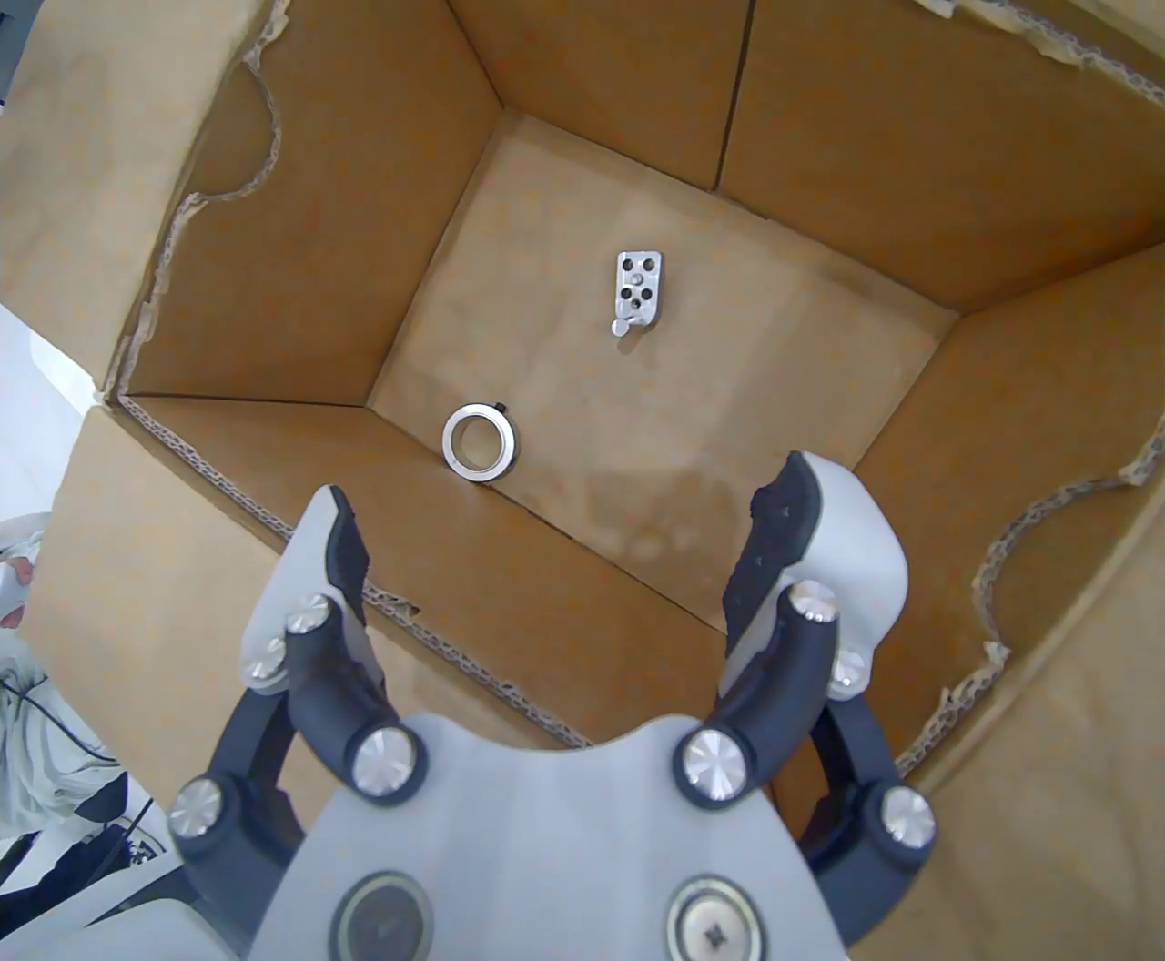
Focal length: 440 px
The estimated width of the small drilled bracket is 2.5 centimetres.
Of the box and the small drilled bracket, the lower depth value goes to the box.
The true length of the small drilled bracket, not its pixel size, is 4.1 centimetres.
